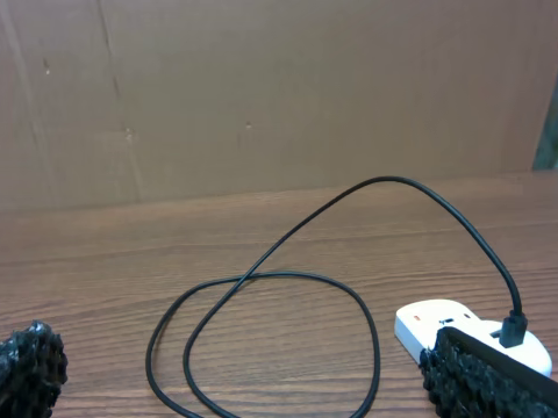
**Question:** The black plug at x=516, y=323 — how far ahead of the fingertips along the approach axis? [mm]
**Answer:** 113 mm.

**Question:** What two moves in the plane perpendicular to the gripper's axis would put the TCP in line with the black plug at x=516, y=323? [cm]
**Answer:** Right: 16.6 cm / down: 9.3 cm.

